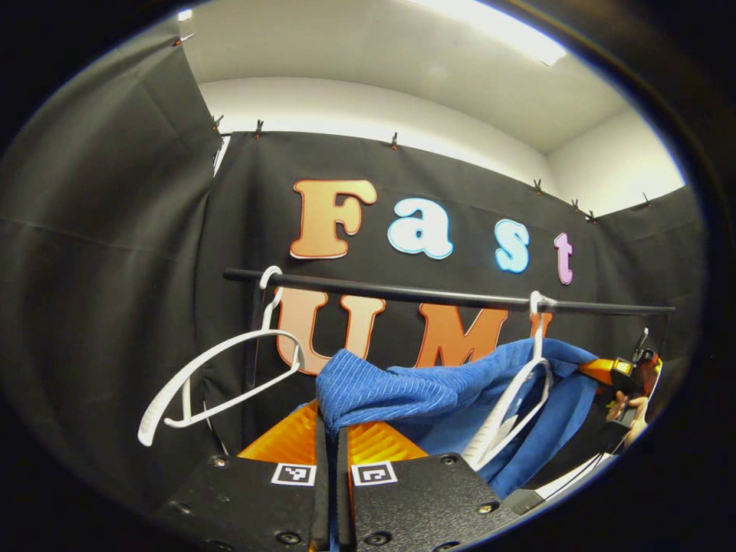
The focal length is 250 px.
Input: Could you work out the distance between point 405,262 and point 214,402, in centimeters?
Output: Around 81.8 centimetres, point to point.
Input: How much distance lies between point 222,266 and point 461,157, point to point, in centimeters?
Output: 107.6 centimetres or so.
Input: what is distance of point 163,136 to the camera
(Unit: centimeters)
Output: 39.3 centimetres or so.
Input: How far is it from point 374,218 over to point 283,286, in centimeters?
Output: 57.5 centimetres or so.
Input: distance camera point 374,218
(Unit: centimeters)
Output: Approximately 79.5 centimetres.
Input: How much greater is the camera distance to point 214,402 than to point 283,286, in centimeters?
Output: It's 29.0 centimetres farther away.
